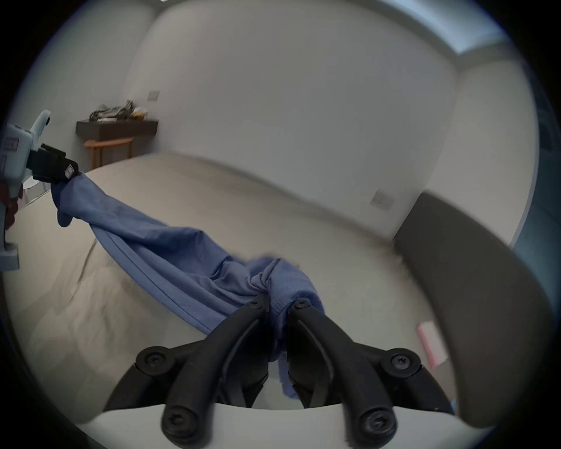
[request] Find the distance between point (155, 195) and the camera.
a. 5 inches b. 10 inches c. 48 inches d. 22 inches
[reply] d.
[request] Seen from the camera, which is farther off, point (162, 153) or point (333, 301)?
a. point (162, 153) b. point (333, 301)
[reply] a.
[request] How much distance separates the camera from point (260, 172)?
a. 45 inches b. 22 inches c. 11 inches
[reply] a.
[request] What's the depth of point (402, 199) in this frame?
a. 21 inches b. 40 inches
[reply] b.
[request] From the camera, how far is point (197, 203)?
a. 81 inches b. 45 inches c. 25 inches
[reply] c.
